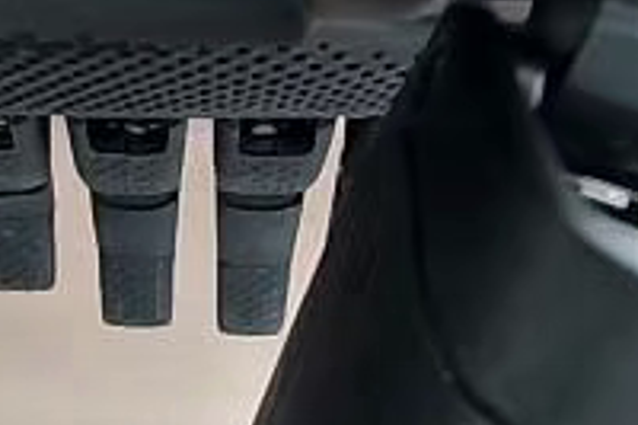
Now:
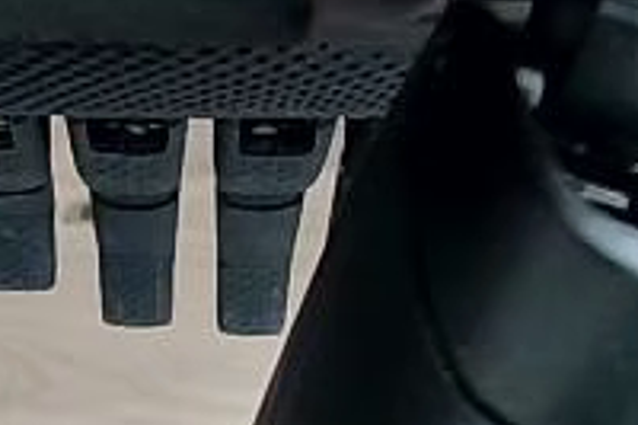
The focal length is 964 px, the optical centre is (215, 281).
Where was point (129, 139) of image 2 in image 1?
on the gripper
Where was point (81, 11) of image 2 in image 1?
on the gripper
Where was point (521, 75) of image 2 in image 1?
on the gripper
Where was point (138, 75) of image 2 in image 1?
on the gripper
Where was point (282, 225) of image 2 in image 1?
on the gripper
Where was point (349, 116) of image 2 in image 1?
on the gripper
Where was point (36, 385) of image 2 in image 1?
out of view
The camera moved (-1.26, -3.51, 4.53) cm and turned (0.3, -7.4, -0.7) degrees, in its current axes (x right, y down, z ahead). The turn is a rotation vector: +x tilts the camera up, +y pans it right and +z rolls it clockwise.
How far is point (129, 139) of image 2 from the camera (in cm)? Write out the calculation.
In image 1: it moves with the camera, so can't triangulate
Depth ≈ 14.1 cm
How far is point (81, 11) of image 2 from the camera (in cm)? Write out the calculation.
In image 1: it moves with the camera, so can't triangulate
Depth ≈ 6.4 cm
